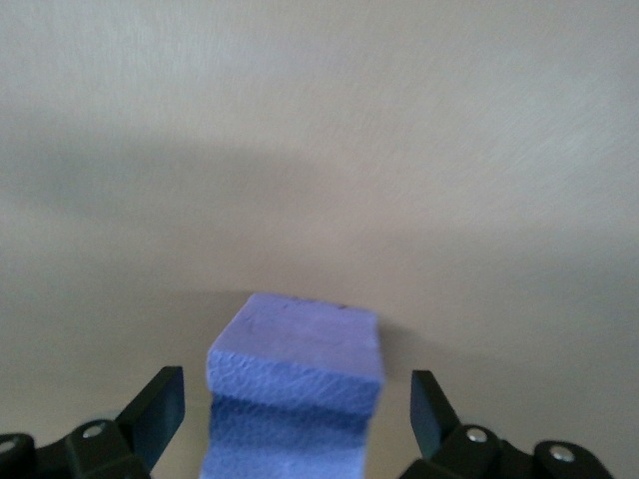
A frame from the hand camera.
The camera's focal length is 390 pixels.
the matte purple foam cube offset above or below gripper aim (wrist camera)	up by 2.2 cm
